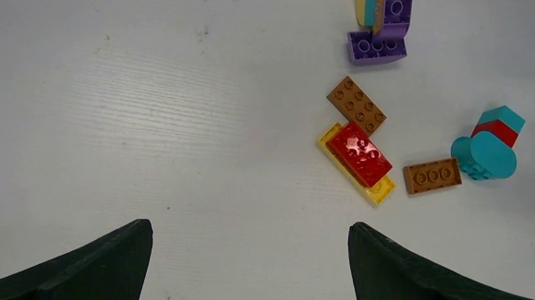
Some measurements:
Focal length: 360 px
To back away from the red lego at pixel (x=351, y=145), should the gripper move toward the left or right side of the image?
[A] left
[B] right
Answer: A
If the red lego at pixel (x=351, y=145) is dragged toward the teal lego at pixel (x=484, y=158), which side of the red lego at pixel (x=351, y=145) leads, right or left?
[A] right
[B] left
Answer: A
